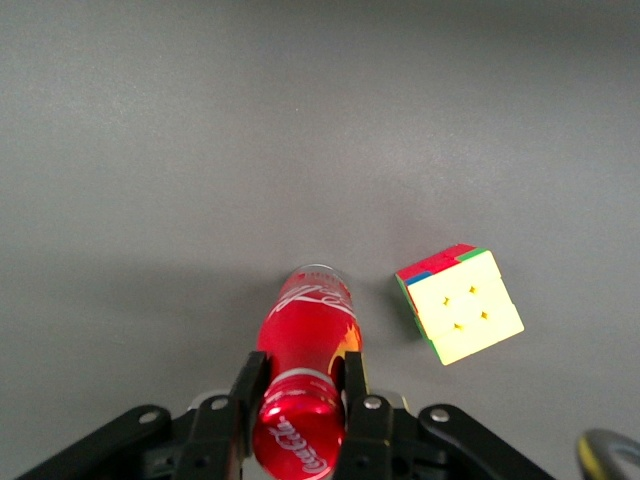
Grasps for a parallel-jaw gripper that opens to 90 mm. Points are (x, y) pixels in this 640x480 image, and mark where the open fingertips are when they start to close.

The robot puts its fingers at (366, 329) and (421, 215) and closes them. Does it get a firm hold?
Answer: No

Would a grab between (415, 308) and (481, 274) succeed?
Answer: No

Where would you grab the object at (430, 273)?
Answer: [[398, 321], [502, 274]]

